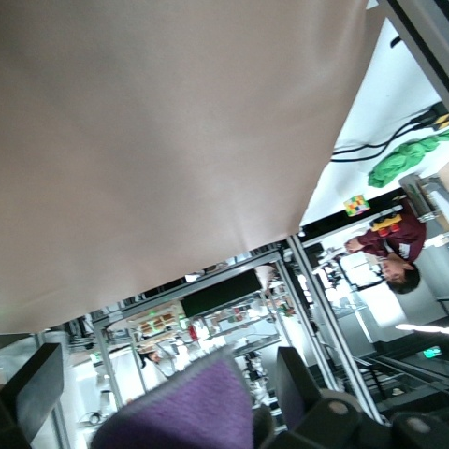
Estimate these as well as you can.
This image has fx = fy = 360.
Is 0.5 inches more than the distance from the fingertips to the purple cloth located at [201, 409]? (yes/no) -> no
